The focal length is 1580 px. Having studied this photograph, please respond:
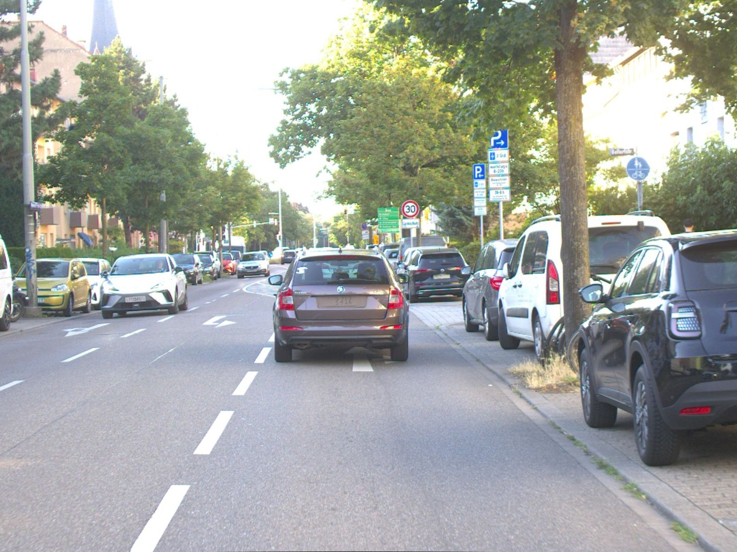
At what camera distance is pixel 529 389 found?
16388 mm

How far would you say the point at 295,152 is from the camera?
63.4 m

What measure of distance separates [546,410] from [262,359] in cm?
704

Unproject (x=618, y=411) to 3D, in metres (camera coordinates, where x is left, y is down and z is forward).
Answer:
(-2.01, 1.08, 12.74)

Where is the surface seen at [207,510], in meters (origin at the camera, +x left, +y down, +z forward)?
(0.94, 1.35, 9.14)

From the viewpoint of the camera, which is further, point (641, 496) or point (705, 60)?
point (705, 60)

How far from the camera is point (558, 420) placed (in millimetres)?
13829

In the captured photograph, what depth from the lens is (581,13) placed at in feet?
56.2

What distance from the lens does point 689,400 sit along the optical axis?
10030 millimetres

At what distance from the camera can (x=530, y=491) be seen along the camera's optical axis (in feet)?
32.5

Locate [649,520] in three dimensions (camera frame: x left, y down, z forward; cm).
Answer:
(-157, 136, 884)

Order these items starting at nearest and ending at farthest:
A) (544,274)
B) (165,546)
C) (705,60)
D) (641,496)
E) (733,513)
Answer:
(165,546) → (733,513) → (641,496) → (705,60) → (544,274)

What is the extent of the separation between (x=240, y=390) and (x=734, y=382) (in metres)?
7.57

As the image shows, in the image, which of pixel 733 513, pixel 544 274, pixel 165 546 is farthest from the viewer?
pixel 544 274

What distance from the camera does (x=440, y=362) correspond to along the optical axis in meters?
20.3

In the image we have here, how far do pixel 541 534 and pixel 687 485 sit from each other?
5.59 ft

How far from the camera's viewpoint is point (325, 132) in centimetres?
6226

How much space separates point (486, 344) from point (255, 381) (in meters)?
6.76

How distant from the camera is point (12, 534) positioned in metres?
8.29

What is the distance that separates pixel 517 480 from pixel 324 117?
5286cm

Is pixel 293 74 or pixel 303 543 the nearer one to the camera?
pixel 303 543

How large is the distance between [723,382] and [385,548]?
9.54 feet

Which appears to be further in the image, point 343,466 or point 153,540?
point 343,466
